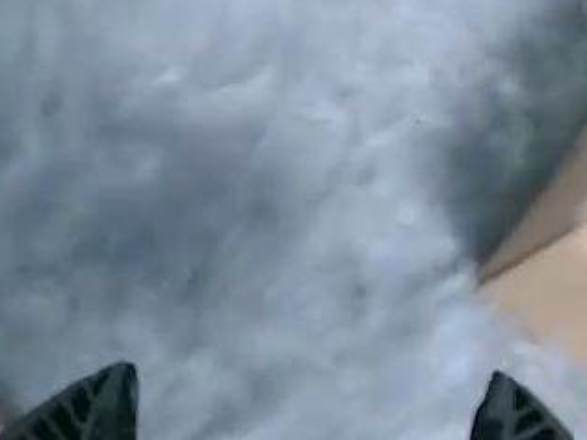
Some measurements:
> From where this photo was taken, how far away is pixel (199, 34)? Roughly is fine. Tell me briefly.
About 219 mm.
> Quick check: how far is pixel (524, 208) from pixel (127, 257)? Roughly is fine. Answer in a sentence.
My estimate is 100 mm.
> Along the viewing direction, how far away is pixel (329, 62)? Roughly is fine. Tell me briefly.
Looks like 223 mm.
> the depth at pixel (127, 257)? Roughly is fine. Answer in a sentence.
The camera is 198 mm from pixel (127, 257).
> Does pixel (8, 108) lie beyond 100 mm of the camera? (Y/N)
Y
> please estimate depth for pixel (43, 54)
Roughly is fine. Tell me briefly.
211 mm or so.
> camera to pixel (524, 208) distance pls
Roughly is fine. Tell me briefly.
Close to 218 mm.
